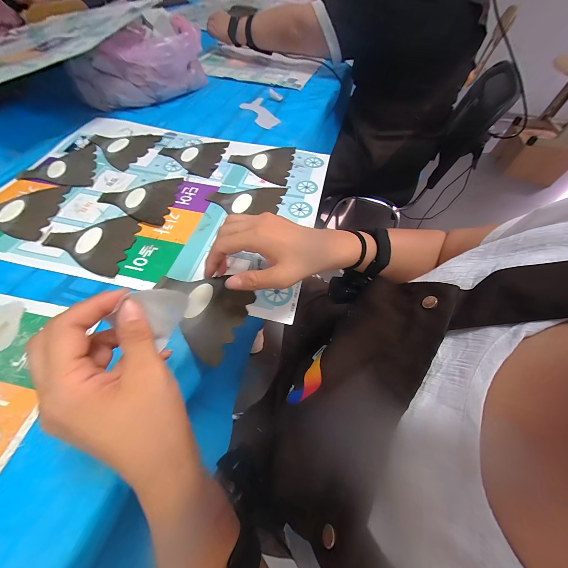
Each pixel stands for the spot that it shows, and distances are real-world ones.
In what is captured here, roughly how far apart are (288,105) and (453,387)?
2.252ft

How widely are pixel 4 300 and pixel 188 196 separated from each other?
27.9 cm

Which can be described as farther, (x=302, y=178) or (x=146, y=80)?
(x=146, y=80)

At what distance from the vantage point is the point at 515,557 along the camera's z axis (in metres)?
0.10

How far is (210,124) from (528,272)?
620 millimetres

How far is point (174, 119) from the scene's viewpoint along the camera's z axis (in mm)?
553

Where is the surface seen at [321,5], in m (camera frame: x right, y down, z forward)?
(0.090, -0.675, 0.582)

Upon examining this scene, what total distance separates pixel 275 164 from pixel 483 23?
57.7cm

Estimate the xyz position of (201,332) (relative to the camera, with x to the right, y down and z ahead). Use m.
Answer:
(-0.096, 0.056, 0.279)

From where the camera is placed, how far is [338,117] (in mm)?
695

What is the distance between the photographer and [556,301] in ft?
0.48

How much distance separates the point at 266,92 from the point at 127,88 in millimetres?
336

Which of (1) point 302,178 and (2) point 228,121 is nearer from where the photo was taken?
(1) point 302,178

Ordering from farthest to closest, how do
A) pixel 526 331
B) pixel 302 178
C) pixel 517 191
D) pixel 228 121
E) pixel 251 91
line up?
1. pixel 517 191
2. pixel 251 91
3. pixel 228 121
4. pixel 302 178
5. pixel 526 331

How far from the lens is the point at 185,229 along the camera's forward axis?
0.38m

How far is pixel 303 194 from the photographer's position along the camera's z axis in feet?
1.40

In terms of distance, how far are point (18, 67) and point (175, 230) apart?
412 millimetres

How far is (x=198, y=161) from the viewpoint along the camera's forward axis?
475 mm

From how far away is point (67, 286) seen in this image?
31.2cm

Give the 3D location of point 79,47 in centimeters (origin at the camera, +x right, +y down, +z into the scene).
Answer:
(-38.4, -44.4, 45.2)

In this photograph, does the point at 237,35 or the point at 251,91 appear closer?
the point at 251,91

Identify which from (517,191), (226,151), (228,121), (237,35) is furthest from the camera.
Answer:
(517,191)

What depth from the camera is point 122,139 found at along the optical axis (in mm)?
503
